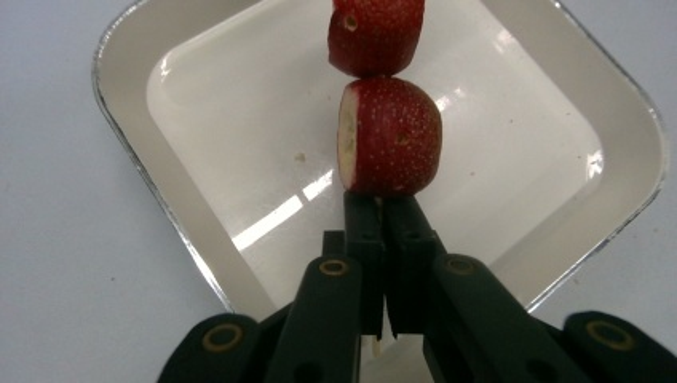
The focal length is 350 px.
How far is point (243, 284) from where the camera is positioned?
106 millimetres

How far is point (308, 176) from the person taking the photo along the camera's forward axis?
11.9 centimetres

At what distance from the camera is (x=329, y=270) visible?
0.072 meters

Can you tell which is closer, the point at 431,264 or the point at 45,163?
the point at 431,264

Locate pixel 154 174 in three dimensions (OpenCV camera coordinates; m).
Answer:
(-0.055, -0.005, 0.103)

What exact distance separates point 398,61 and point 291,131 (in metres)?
0.050

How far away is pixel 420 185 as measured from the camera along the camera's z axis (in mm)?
87

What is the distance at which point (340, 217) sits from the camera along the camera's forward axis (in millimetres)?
117

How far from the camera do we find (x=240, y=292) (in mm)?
102

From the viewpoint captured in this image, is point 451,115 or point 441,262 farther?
point 451,115

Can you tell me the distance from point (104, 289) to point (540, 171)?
15.4 cm

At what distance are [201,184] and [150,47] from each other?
5.2 cm

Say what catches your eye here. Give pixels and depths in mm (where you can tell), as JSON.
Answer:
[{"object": "skewer", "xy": [377, 343]}, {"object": "white tray", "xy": [198, 240], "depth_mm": 100}]

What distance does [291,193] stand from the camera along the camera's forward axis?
0.117 m

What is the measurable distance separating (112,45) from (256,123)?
5.0 cm

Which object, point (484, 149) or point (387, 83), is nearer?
point (387, 83)

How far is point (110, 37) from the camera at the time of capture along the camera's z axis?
108mm

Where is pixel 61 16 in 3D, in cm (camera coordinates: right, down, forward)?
(-10.4, -6.6, 12.9)
